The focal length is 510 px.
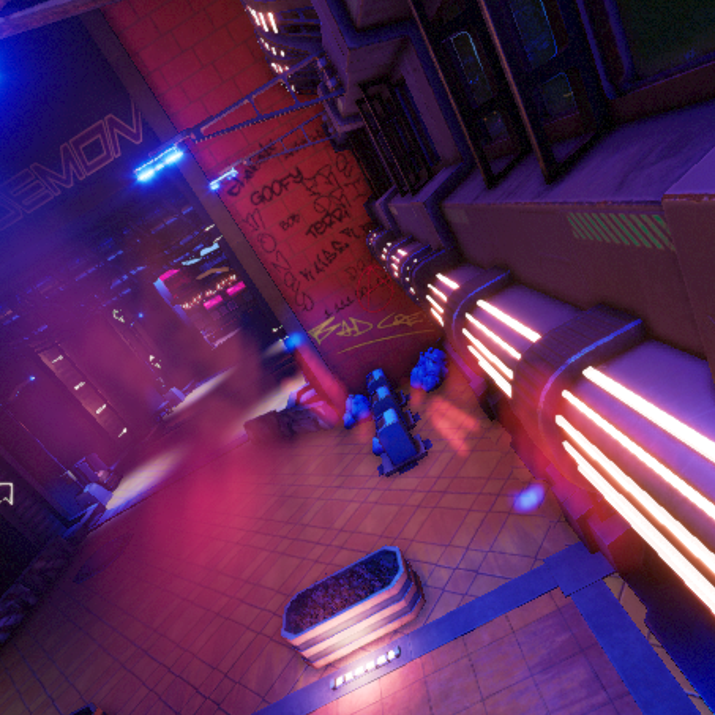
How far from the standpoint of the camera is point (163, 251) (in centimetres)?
2162

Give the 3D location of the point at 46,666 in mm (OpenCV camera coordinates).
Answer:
(-7902, 7959, 12781)

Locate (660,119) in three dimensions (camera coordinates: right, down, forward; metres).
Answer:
(1.38, -1.06, 2.31)

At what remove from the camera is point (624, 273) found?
2227 mm

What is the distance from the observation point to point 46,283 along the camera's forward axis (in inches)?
825

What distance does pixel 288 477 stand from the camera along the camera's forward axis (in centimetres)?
1508

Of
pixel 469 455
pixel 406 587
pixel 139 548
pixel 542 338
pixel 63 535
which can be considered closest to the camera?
pixel 542 338

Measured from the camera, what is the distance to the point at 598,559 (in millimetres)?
6726

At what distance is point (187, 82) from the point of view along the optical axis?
1417 cm

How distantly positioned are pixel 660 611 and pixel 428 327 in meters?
11.4

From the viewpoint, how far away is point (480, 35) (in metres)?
3.69

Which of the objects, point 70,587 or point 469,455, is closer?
point 469,455

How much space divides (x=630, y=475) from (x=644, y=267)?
86cm

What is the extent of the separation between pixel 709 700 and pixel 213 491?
15367mm

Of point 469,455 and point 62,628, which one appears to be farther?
point 62,628

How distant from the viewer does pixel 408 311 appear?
631 inches

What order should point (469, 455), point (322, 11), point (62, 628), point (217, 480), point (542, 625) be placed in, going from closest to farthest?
point (322, 11), point (542, 625), point (469, 455), point (62, 628), point (217, 480)

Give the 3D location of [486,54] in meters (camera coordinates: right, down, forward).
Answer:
(0.93, -2.09, 3.72)

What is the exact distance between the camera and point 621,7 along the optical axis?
2572mm

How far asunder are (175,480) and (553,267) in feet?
65.9

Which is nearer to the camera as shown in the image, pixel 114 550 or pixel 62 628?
pixel 62 628

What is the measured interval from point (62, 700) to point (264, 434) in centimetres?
969

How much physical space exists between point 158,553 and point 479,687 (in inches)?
475
